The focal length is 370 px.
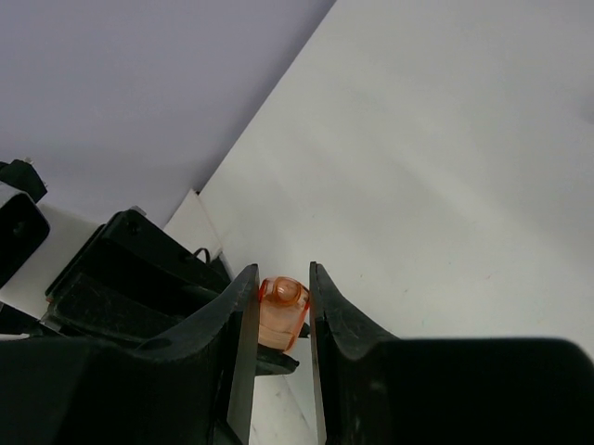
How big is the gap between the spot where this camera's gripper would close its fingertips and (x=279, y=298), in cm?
1.2

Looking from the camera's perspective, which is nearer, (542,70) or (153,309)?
(153,309)

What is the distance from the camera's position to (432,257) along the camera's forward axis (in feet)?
1.224

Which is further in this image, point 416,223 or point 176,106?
point 176,106

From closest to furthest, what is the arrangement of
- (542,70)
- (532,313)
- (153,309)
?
1. (153,309)
2. (532,313)
3. (542,70)

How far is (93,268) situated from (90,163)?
20.17 inches

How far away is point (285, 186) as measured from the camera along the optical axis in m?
0.547

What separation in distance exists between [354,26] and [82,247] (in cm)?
50.2

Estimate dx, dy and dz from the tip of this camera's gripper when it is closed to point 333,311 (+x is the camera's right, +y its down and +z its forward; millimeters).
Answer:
(14, 3, -55)

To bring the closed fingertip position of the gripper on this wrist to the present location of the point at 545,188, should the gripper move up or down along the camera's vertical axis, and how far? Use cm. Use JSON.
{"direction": "up", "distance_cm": 5.2}

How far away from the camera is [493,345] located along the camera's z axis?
0.111 ft

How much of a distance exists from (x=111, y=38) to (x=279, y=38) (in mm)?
259

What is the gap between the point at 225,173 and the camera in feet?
2.176

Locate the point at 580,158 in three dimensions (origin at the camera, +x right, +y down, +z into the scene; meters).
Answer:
(0.241, -0.058, 0.310)

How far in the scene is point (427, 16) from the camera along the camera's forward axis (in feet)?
1.500

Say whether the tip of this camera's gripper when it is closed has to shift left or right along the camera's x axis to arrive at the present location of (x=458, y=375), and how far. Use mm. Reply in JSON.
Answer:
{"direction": "right", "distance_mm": 19}

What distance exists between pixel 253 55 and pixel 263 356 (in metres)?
0.556

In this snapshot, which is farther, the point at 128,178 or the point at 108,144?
the point at 128,178

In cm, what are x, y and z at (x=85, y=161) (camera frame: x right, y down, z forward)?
(-35.6, -10.6, 60.7)

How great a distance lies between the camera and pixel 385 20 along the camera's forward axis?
502 millimetres

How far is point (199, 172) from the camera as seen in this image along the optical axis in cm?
72.0

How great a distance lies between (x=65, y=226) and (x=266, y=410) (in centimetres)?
36.1

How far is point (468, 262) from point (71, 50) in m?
0.569

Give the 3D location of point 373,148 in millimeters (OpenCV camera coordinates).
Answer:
(93, -95, 458)

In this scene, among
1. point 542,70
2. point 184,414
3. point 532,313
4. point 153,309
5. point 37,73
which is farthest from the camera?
point 37,73

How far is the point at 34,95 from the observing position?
0.514 metres

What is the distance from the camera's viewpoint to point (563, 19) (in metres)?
0.348
